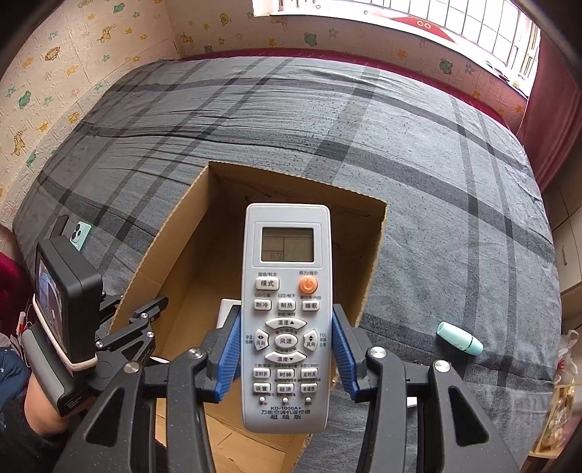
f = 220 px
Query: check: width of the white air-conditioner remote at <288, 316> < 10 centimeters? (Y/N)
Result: Y
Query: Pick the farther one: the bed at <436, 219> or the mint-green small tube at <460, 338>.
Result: The bed
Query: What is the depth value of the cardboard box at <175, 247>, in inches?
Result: 9.2 inches
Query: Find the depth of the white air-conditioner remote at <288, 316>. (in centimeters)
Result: 10.8 centimeters
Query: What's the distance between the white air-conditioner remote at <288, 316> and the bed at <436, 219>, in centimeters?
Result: 34.2 centimeters
